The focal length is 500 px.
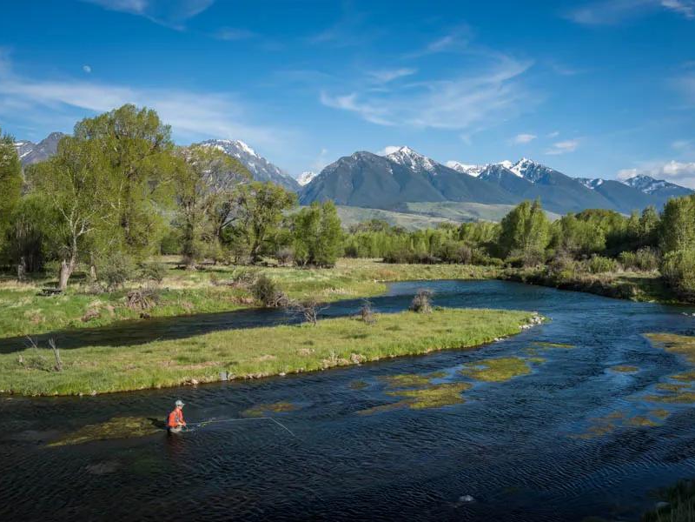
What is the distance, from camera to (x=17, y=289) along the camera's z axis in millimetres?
60303

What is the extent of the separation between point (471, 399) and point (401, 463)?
9.74m

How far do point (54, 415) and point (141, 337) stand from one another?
814 inches

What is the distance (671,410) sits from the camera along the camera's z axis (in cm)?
2745

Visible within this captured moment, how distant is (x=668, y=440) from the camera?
77.0 ft

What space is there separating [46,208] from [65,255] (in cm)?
1149

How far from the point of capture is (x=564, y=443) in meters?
23.5

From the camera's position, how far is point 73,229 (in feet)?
207

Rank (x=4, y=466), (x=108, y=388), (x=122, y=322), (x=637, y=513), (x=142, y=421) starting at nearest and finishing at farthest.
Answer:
(x=637, y=513)
(x=4, y=466)
(x=142, y=421)
(x=108, y=388)
(x=122, y=322)

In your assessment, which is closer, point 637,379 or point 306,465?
point 306,465

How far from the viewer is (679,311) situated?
214 feet

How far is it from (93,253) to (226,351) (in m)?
37.2

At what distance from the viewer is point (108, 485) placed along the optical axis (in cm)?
1945

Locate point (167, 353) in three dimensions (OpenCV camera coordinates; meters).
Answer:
(-13.91, 7.16, 38.73)

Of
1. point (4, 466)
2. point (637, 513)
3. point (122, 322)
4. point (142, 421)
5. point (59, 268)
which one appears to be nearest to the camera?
point (637, 513)

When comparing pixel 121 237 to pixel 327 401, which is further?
pixel 121 237

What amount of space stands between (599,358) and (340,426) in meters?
25.3

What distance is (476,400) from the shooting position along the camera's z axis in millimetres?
29628

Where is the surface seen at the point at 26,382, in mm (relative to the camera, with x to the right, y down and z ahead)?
(-20052, 7585, 31566)

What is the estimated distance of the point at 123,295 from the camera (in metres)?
61.5

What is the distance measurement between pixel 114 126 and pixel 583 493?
73.2 meters

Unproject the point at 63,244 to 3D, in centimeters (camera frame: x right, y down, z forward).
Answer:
(-3697, -219, 6575)

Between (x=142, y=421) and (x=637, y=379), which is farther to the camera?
(x=637, y=379)
